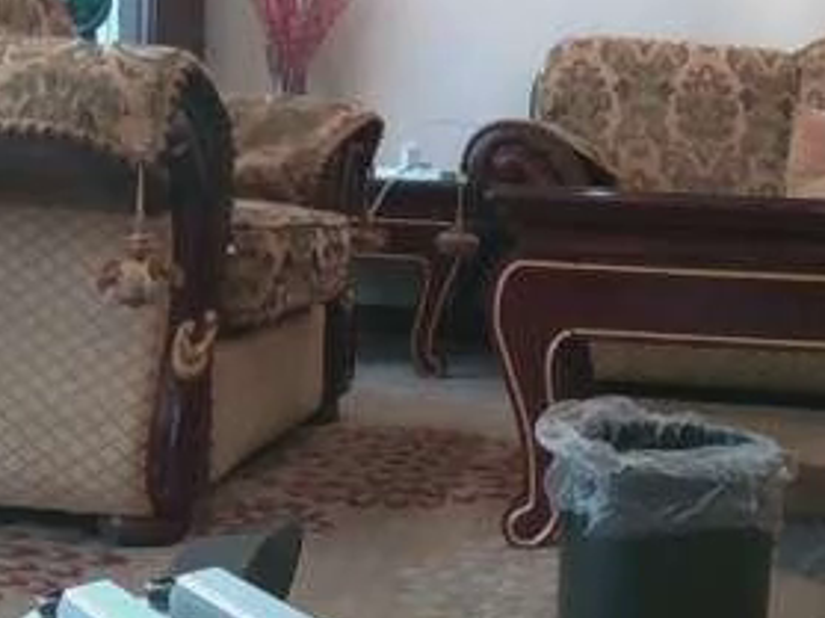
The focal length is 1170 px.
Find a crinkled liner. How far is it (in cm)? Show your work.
Pixel: (637, 471)
Edges: (551, 467), (793, 467)
Span in the image = 793 - 551 = 242 px
True span ≈ 23.9 cm
Depth = focal length · true span / span in the image = 1170 · 23.9 / 242 = 115.5 cm
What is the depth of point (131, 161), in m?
1.386
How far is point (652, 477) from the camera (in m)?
1.083
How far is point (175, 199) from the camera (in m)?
1.569
